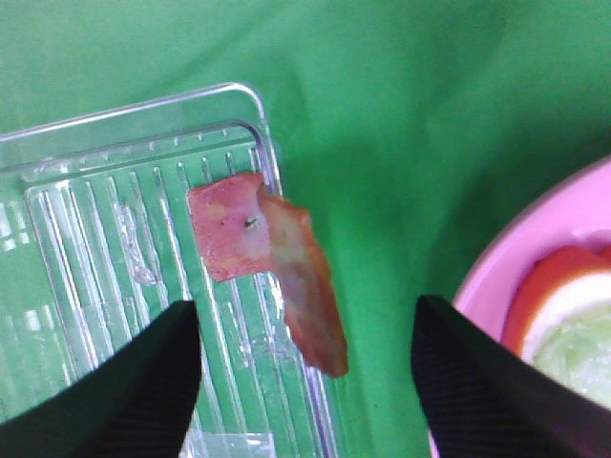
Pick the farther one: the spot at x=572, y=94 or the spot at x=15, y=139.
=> the spot at x=15, y=139
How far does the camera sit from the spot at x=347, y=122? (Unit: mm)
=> 188 mm
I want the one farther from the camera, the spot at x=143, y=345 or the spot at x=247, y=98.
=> the spot at x=247, y=98
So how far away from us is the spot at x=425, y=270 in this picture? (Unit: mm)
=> 194 mm
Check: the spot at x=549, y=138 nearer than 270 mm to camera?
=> yes
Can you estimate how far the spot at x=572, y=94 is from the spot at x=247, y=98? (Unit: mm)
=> 123 mm
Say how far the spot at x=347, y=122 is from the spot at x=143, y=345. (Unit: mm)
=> 124 mm
